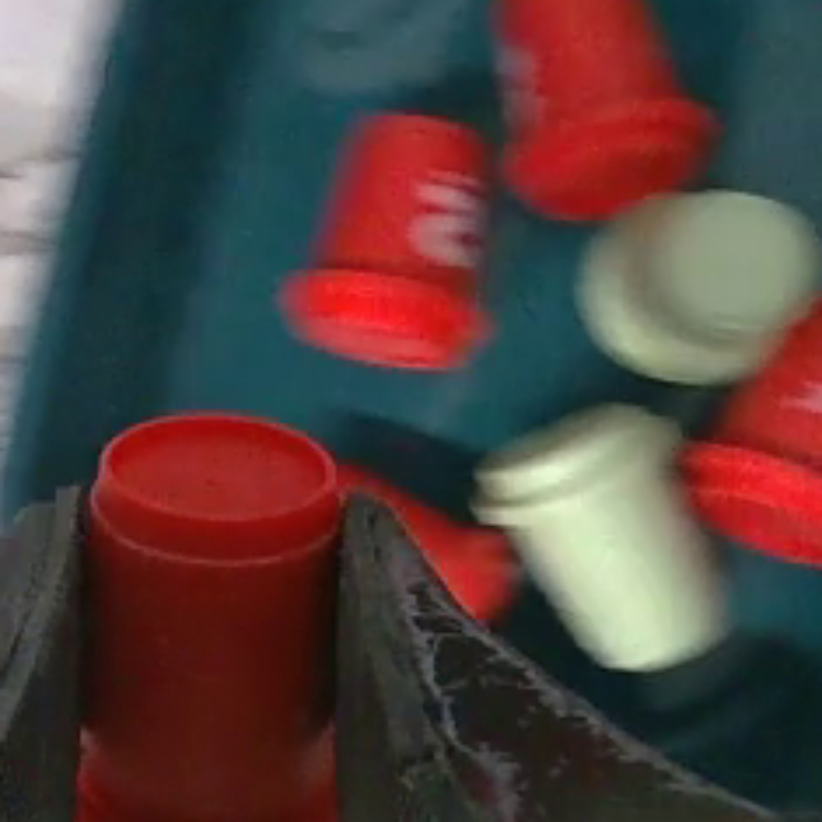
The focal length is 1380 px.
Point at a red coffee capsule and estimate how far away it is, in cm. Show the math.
Location: (390, 288)
Endpoints: (320, 243), (480, 243)
Size in pixels = 480 − 320 = 160 px
Actual size ≈ 3.1 cm
Depth = focal length × actual size ÷ size in pixels = 1380 × 3.1 ÷ 160 = 26.7 cm
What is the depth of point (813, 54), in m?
0.273
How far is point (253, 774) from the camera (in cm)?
12.8
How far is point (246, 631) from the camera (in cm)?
12.4
